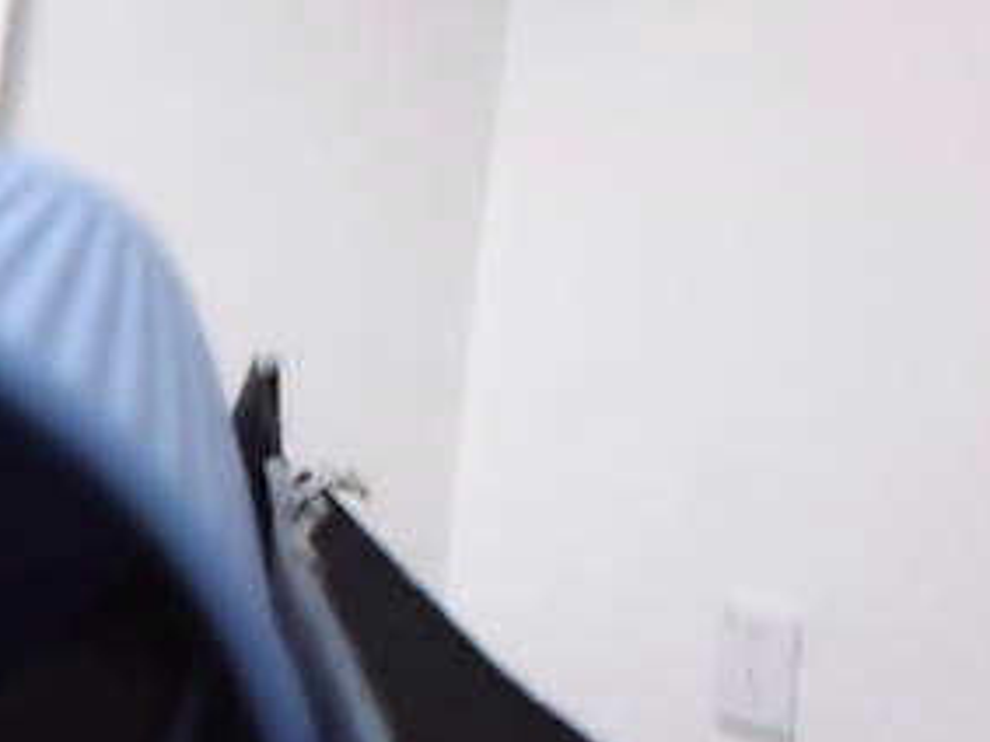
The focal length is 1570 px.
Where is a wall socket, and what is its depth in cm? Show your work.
Location: (757, 673)
Endpoints: (753, 738), (761, 613)
Apparent size = sqrt((761 - 753)**2 + (738 - 613)**2) = 125 px
True size ~ 10.0 cm
Distance = focal length * true size / apparent size = 1570 * 10.0 / 125 = 125.6 cm
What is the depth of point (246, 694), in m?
0.095
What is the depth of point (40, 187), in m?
0.201
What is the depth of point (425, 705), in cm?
9.3
